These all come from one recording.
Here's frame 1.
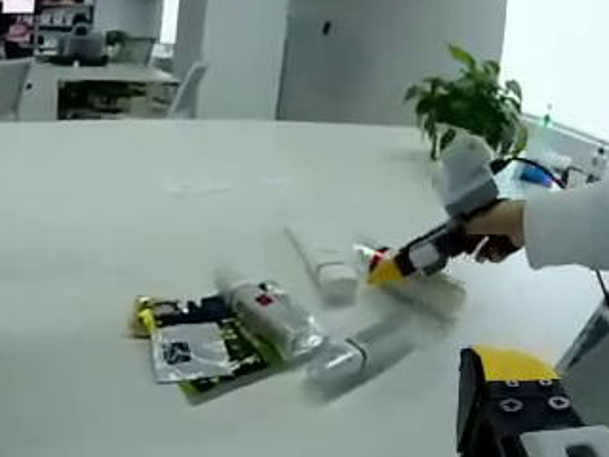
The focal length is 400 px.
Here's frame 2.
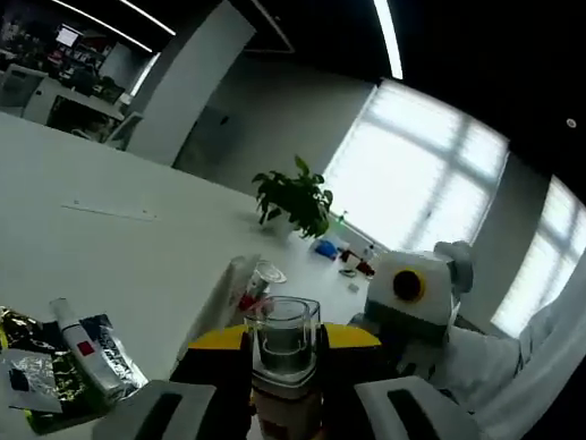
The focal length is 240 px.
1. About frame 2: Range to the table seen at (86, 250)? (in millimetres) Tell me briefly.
Looks like 287 millimeters.
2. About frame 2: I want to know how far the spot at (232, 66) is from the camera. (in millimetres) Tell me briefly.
About 3680 millimeters from the camera.
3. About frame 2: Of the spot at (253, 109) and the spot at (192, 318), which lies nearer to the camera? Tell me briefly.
The spot at (192, 318) is nearer.
